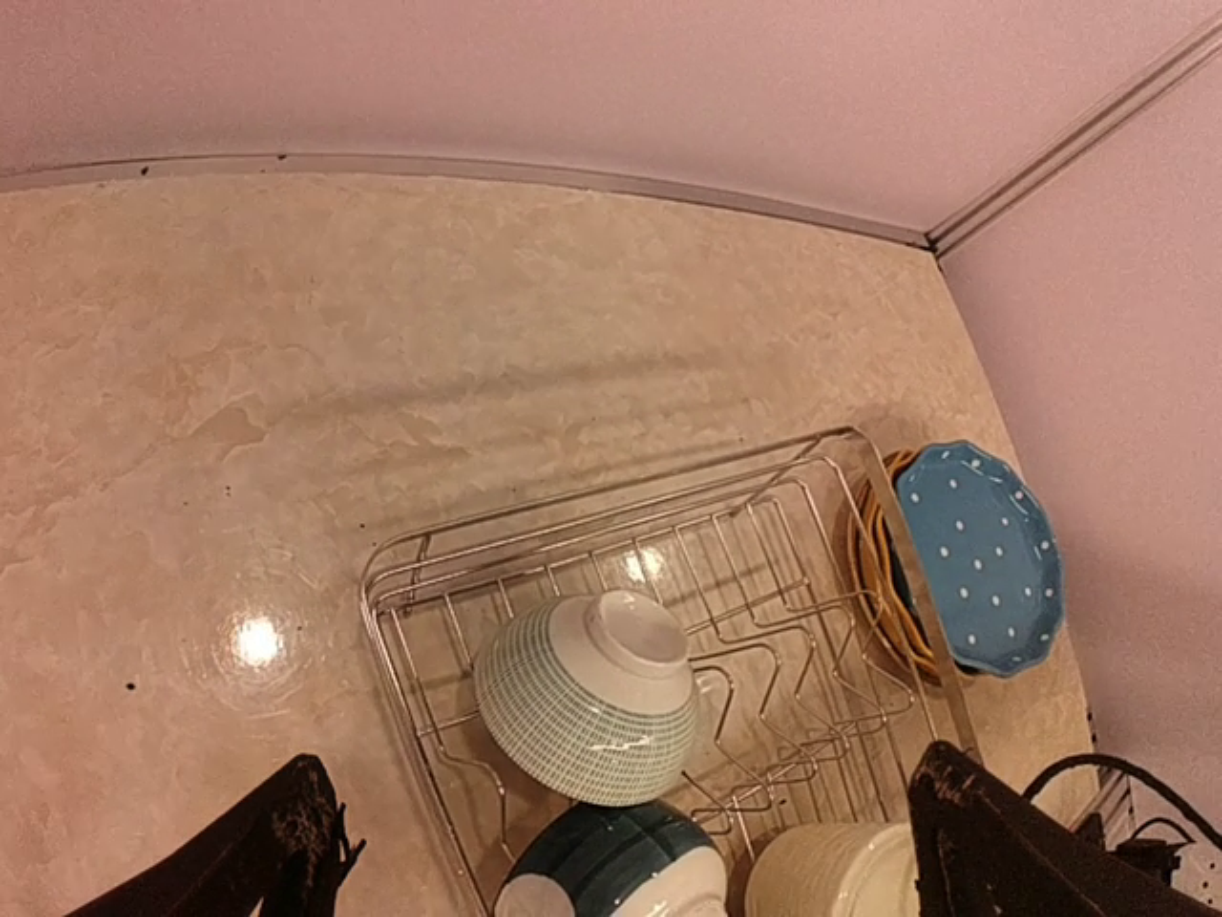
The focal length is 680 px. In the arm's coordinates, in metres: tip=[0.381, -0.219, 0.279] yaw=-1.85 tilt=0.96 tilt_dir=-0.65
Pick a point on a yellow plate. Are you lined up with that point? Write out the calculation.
Yellow plate: at (873, 554)
Spot straight below the gripper: (384, 752)
Error right in the picture: about 0.318 m
Error up in the picture: about 0.128 m
Picture right, in the arm's axes = (cos(yaw), sin(yaw)) = (cos(-1.85), sin(-1.85)) = (-0.276, -0.961)
Picture up, in the arm's axes = (-sin(yaw), cos(yaw)) = (0.961, -0.276)
Move = error right * picture right + error up * picture up = 0.318 * (-0.276, -0.961) + 0.128 * (0.961, -0.276) = (0.035, -0.341) m
New position = tip + move = (0.381, -0.219) + (0.035, -0.341) = (0.416, -0.560) m
Length of the move = sqrt(0.035^2 + (-0.341)^2) = 0.343 m
Lined up (within 0.02 m)? 0.343 >= 0.02, so no
